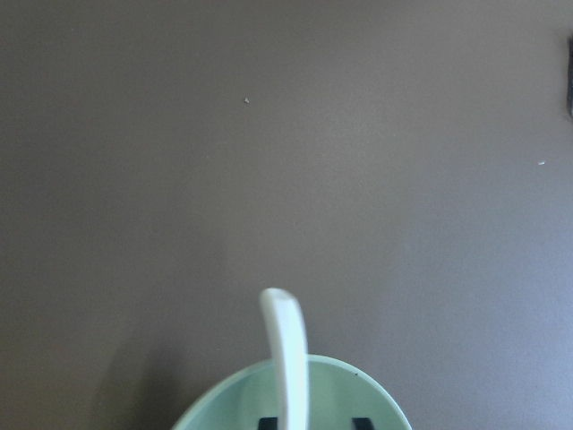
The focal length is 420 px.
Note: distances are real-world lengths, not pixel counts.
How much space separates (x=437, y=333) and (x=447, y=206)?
0.097 metres

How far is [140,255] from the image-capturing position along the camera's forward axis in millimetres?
225

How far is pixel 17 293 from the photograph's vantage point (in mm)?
199

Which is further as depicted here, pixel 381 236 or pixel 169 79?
pixel 381 236

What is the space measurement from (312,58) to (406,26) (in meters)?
0.108

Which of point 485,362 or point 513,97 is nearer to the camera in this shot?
point 485,362

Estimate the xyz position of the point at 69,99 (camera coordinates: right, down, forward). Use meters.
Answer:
(-0.121, -0.065, 0.230)

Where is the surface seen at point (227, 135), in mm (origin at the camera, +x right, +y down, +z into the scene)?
(-37, -52, 264)

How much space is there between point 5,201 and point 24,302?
0.051m

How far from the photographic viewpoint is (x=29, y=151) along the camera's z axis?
0.216 m

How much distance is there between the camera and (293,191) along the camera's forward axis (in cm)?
27.3

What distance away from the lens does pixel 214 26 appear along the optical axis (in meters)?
0.280

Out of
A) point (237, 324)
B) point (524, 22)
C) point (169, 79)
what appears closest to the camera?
point (237, 324)

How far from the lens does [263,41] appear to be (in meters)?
0.293

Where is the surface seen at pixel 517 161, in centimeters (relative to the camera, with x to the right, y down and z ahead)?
(20.6, -5.0, 37.2)

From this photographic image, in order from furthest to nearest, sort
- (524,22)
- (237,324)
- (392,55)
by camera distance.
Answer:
(524,22) > (392,55) > (237,324)

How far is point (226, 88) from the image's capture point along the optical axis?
0.272 m

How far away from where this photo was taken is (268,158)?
10.68 inches

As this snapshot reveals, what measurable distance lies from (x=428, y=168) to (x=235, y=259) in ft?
0.570

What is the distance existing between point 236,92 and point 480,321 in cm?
24.0

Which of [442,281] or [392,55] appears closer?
[442,281]

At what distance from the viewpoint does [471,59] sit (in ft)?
1.250

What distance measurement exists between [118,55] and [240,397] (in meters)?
0.207
